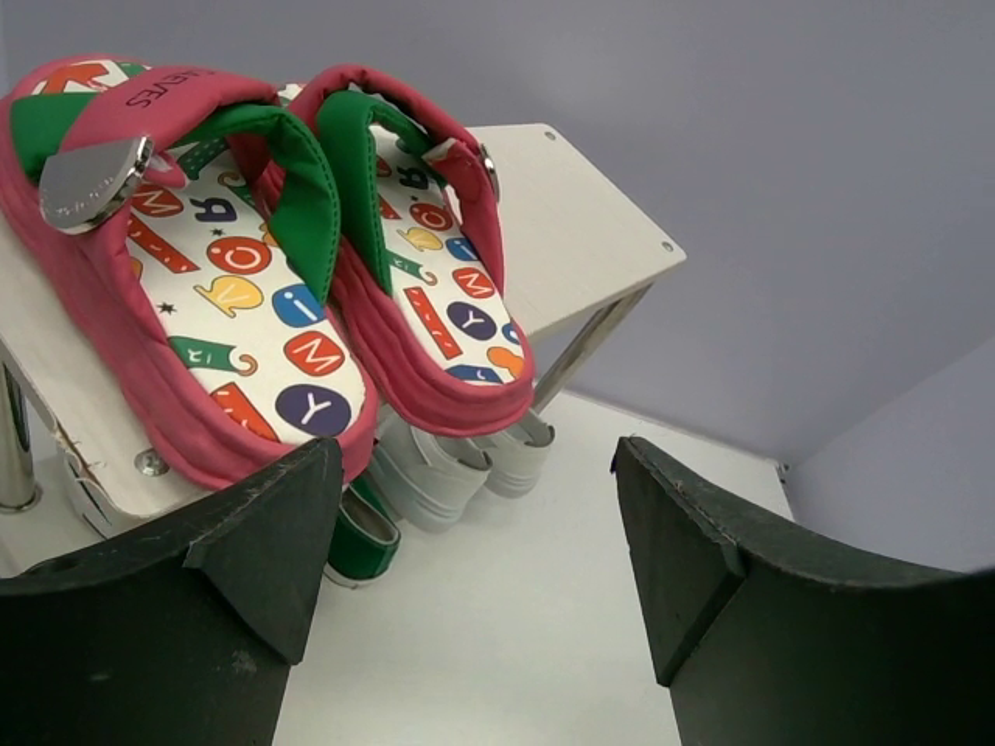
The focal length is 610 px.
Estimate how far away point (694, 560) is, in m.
0.09
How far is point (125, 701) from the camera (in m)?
0.07
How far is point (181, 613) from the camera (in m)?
0.07
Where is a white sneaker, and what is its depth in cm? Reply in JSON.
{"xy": [516, 449], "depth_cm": 59.4}
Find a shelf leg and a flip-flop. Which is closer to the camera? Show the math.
Shelf leg: pixel (599, 334), depth ~ 61.8 cm
Flip-flop: pixel (233, 366), depth ~ 21.5 cm
Comparison: 21.5 < 61.8
Answer: flip-flop
